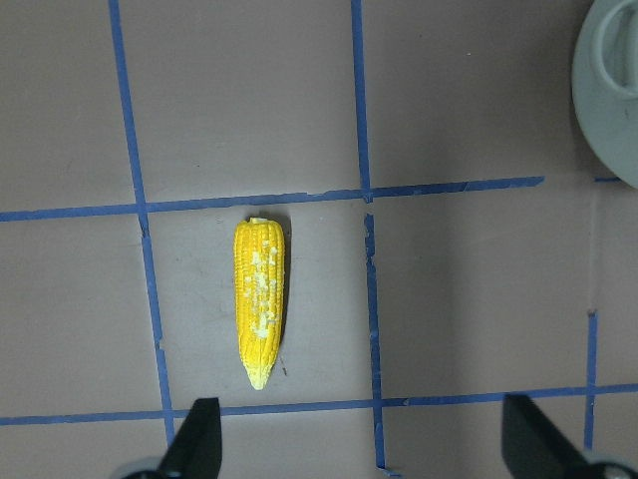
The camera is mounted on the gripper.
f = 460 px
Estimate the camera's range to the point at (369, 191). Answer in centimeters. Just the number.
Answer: 48.2
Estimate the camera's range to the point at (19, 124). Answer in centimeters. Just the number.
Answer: 47.4
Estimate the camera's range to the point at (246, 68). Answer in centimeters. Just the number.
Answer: 46.2
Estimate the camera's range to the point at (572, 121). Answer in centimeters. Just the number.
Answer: 46.6
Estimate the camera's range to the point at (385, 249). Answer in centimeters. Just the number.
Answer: 49.3
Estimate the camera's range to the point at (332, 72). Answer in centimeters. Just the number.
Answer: 46.1
